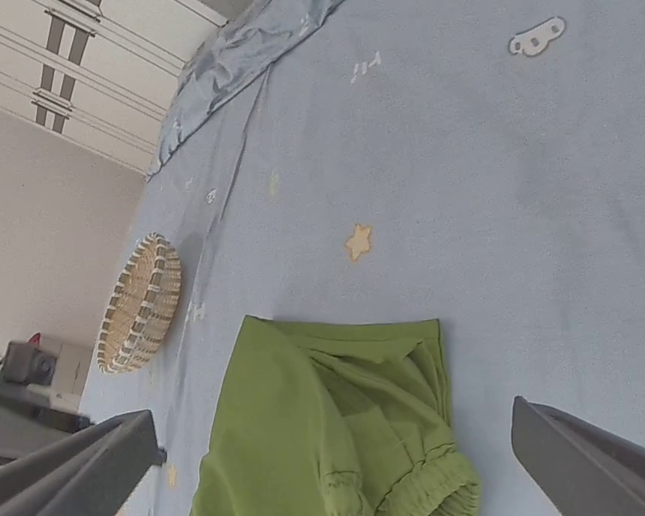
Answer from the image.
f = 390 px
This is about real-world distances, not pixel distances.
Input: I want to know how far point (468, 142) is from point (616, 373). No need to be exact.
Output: around 8 inches
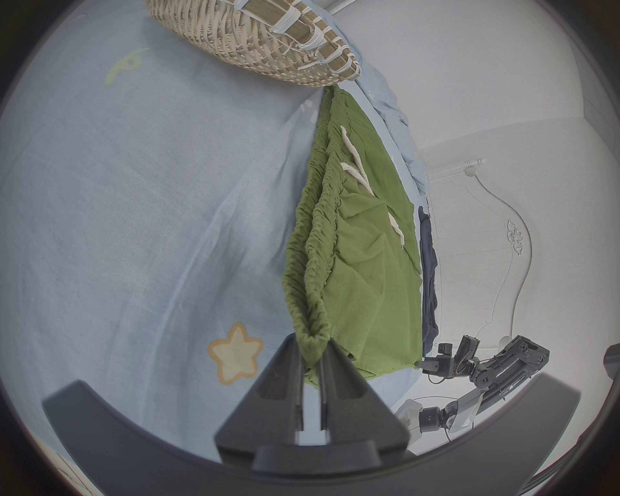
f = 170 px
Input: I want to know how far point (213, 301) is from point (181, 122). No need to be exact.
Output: around 5 inches
